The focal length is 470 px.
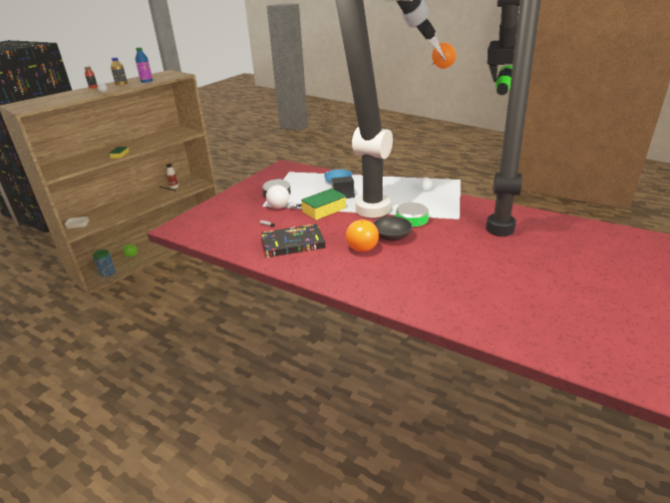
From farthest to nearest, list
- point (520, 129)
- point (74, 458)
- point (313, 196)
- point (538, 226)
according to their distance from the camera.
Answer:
1. point (74, 458)
2. point (313, 196)
3. point (538, 226)
4. point (520, 129)

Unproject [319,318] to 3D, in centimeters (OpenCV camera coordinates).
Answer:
(-7.1, 30.8, 216.5)

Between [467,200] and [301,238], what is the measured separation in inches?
20.05

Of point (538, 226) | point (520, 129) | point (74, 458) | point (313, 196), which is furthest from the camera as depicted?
point (74, 458)

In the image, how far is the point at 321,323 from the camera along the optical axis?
213.5 centimetres

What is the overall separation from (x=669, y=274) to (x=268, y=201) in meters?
0.97

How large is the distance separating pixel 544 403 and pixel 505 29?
1258 millimetres

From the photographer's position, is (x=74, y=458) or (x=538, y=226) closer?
(x=538, y=226)

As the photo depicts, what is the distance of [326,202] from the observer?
130.4 centimetres

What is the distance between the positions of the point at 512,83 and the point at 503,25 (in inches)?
9.54

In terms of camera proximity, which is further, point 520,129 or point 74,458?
point 74,458

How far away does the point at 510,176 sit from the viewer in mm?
1118

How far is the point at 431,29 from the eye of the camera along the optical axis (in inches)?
54.10

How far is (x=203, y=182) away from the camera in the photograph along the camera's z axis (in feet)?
9.10

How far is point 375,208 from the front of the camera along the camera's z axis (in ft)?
4.19

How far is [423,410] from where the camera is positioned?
5.611 ft

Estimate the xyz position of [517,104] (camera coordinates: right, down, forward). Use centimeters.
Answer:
(40.6, -32.7, 106.4)

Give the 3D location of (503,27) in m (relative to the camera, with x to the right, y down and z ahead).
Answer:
(0.424, -0.563, 1.203)

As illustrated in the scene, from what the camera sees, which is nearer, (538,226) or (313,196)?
(538,226)

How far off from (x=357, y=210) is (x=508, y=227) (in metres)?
0.39

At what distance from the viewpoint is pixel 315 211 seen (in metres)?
1.29

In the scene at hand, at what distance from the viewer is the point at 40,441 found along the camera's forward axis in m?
1.65

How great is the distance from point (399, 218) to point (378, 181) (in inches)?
4.59
